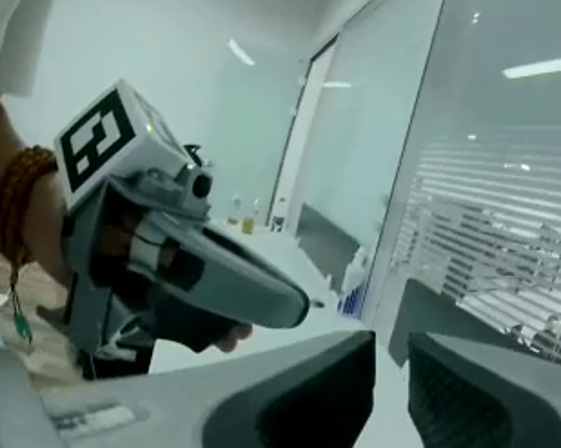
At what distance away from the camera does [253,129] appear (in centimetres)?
229.5

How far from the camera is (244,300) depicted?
0.547 ft

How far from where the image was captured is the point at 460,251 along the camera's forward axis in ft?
1.852

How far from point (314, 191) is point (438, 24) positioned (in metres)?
0.993

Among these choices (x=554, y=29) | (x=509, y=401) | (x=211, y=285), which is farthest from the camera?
(x=554, y=29)

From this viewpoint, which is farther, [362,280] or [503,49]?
[362,280]

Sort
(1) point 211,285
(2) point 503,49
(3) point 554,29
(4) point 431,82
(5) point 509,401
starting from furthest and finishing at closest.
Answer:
1. (4) point 431,82
2. (2) point 503,49
3. (3) point 554,29
4. (1) point 211,285
5. (5) point 509,401

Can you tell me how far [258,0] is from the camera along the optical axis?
2111 mm

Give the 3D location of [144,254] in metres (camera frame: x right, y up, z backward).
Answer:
(-0.083, -0.019, -0.174)

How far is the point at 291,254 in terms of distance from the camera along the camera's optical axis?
1317 mm

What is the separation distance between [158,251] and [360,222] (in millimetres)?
912

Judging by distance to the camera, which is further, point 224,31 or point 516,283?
point 224,31

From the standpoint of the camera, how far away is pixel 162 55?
2.166m

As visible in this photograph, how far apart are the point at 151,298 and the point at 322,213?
1.166m

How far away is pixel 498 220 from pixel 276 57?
231.9cm

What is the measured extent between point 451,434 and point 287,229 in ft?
5.143

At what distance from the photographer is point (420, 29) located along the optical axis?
2.872 feet

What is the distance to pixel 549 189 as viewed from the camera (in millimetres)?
357

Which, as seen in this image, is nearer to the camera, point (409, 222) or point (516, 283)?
point (516, 283)

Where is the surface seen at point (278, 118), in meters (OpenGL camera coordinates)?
(-0.048, 0.872, -2.264)

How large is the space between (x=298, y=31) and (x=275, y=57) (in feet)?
1.079

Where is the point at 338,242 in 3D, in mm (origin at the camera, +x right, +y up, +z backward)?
(226, -75, -1089)

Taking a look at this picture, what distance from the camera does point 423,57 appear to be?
0.820 m
